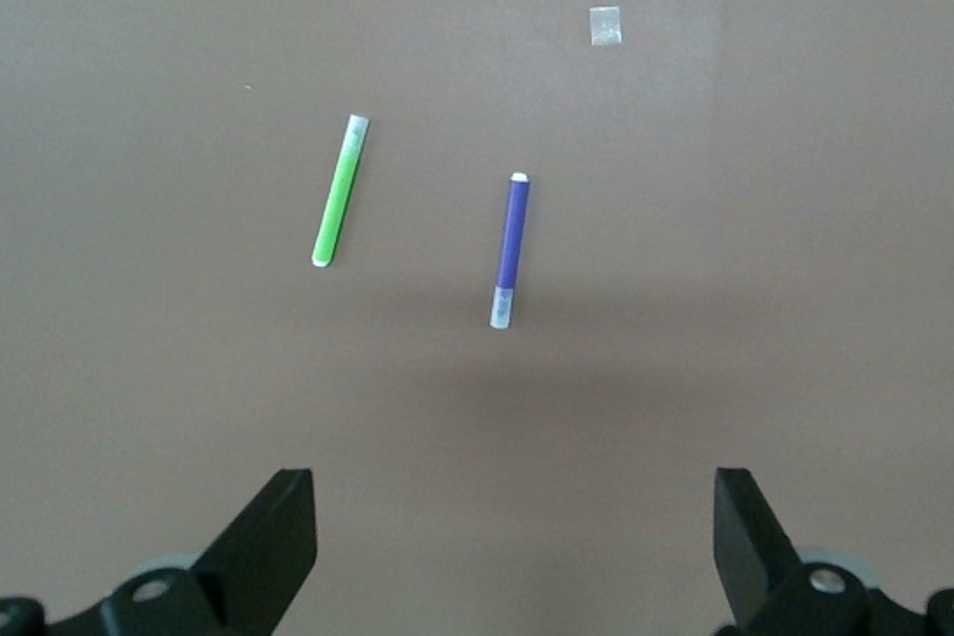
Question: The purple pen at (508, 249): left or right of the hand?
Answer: Left, as far as I can tell.

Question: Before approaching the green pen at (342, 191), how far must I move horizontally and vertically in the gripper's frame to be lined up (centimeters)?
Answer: Move 17.1 centimeters to the left and 5.7 centimeters up.

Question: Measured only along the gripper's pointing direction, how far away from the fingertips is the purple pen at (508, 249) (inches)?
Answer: Something like 16.0 inches.

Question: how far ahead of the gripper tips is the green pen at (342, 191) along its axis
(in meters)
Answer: Around 0.408 meters to go.

